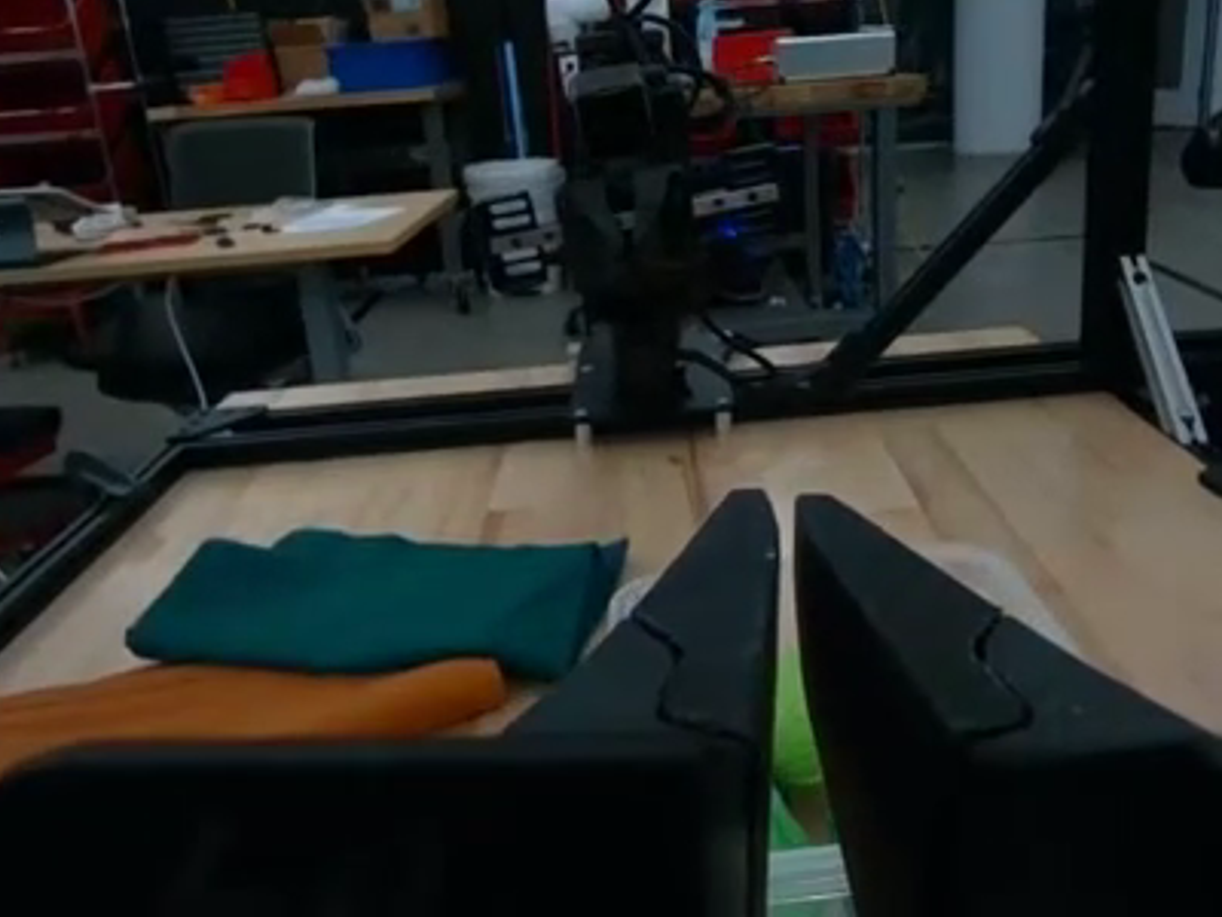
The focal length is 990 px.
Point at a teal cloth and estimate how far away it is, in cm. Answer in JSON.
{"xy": [343, 600], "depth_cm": 53.2}
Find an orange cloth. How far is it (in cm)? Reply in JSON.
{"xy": [169, 701], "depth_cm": 46.7}
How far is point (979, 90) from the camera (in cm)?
515.2
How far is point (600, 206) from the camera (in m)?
0.573
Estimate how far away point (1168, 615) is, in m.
0.490
